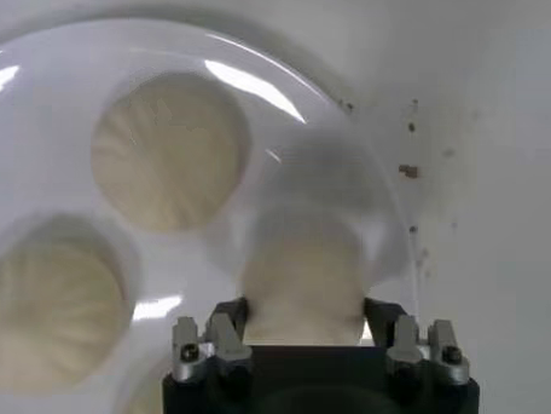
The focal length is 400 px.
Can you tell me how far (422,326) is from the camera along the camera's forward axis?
0.26m

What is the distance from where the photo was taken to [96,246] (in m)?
0.23

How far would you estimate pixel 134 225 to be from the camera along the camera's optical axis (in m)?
0.23

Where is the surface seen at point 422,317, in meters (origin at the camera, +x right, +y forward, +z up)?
(0.099, 0.261, -0.074)

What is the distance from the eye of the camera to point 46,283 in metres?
0.21

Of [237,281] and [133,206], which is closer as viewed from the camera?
[133,206]

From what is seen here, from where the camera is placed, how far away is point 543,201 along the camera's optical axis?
0.27 m

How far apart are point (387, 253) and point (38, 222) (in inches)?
8.26

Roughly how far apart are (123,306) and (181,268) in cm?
4.0

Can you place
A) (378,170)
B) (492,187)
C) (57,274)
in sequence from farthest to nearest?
1. (492,187)
2. (378,170)
3. (57,274)

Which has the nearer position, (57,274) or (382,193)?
(57,274)

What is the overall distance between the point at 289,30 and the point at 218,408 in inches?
8.60

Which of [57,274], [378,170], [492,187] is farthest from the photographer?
[492,187]

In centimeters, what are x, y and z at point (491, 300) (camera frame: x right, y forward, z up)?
(15.0, 26.7, -6.5)

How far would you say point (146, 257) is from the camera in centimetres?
23.9

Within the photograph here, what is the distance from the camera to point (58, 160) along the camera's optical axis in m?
0.23

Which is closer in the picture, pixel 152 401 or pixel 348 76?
pixel 152 401

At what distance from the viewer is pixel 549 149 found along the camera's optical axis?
10.73 inches

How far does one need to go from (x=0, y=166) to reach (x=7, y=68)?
0.05 metres

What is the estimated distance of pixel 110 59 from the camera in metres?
0.22

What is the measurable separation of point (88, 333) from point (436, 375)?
0.17 metres

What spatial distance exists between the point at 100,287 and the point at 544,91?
316mm

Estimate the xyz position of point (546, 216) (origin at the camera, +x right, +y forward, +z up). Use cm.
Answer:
(19.3, 27.2, -0.6)
